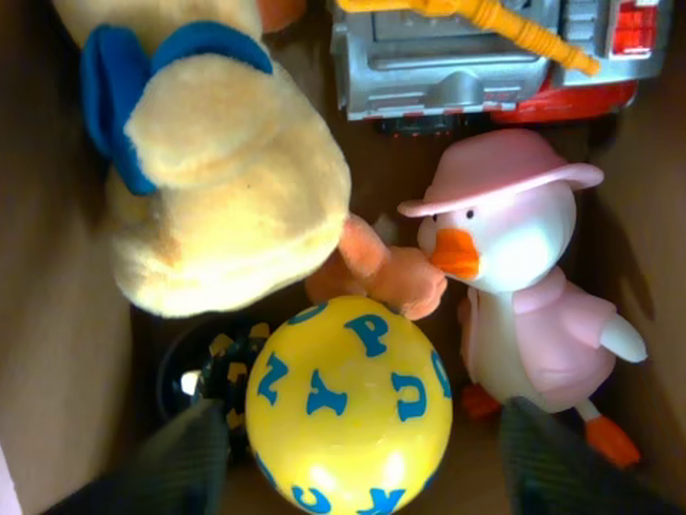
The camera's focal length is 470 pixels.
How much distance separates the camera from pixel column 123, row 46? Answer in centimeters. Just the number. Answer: 10.3
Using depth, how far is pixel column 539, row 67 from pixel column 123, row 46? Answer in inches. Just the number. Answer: 3.8
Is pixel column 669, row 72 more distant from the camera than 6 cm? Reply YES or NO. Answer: YES
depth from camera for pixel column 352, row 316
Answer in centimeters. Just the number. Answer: 13.1
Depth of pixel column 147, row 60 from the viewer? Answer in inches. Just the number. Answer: 4.2
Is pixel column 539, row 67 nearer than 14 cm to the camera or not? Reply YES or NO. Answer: YES
